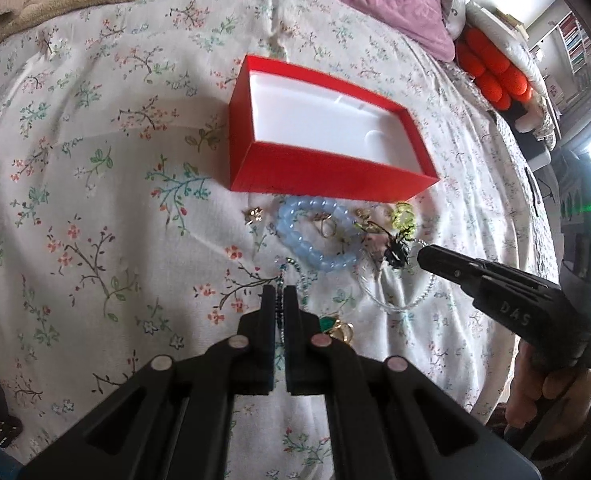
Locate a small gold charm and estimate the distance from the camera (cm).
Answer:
(253, 215), 17.2 cm

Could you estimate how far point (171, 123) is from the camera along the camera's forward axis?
0.158 meters

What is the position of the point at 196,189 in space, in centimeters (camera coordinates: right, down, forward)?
(-6.6, -3.4, 15.4)

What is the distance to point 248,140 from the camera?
0.129m

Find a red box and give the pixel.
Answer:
(320, 171)

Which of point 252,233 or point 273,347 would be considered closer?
point 273,347

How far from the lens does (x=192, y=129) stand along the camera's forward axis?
164 millimetres

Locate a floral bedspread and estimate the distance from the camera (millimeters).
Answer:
(87, 219), 122 millimeters

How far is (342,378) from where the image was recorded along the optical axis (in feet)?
0.212

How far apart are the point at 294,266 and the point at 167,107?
0.164m

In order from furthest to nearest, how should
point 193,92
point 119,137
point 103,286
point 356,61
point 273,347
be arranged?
point 356,61 → point 193,92 → point 119,137 → point 103,286 → point 273,347

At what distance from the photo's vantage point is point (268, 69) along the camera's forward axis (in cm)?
16.1

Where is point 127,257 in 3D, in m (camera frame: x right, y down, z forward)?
(-0.104, 0.012, 0.128)

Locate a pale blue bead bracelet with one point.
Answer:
[316, 235]

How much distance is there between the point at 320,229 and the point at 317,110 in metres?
0.099

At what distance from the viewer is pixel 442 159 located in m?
0.323

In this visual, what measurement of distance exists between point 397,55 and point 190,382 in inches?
20.55

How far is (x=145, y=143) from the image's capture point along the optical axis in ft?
0.479

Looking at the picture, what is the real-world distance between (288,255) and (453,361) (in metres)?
0.231

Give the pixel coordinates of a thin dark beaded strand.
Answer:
(279, 311)

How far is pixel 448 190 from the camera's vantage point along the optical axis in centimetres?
30.0

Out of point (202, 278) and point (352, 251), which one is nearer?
point (202, 278)
